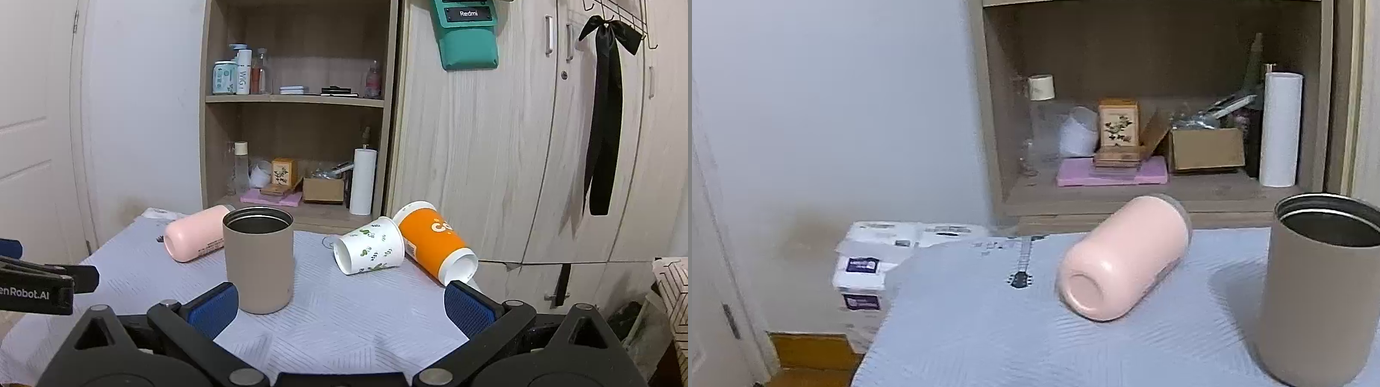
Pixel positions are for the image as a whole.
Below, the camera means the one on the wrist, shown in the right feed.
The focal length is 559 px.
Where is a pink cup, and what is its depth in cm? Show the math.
Location: (1123, 268)
Edge pixels: (1095, 227), (1155, 287)
Span in the image = √((1155 − 1095)² + (287 − 227)²) = 85 px
True span ≈ 5.9 cm
Depth = focal length × true span ÷ span in the image = 559 × 5.9 ÷ 85 = 38.8 cm
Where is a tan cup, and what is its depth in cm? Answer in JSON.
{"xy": [1325, 295], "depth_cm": 28.3}
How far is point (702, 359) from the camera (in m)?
1.15
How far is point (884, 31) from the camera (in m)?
1.02
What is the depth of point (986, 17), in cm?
70.2
